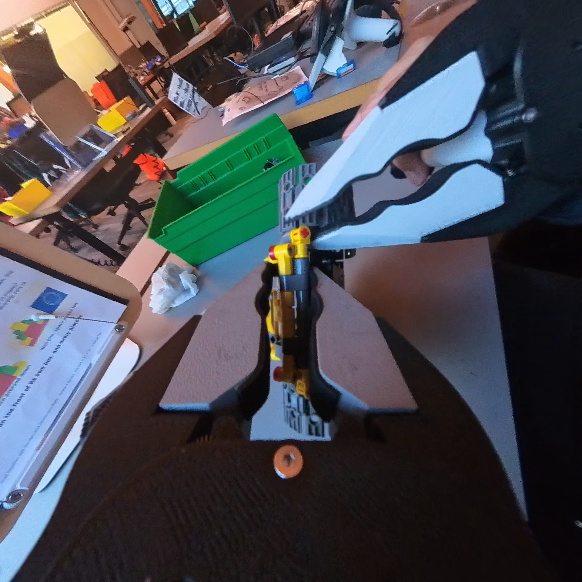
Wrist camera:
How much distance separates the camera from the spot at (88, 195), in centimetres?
177.1 cm
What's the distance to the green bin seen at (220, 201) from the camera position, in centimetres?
38.6 cm
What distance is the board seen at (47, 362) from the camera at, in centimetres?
30.3 cm
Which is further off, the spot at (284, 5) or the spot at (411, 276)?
The spot at (284, 5)
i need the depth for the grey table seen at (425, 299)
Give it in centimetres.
26.6 cm
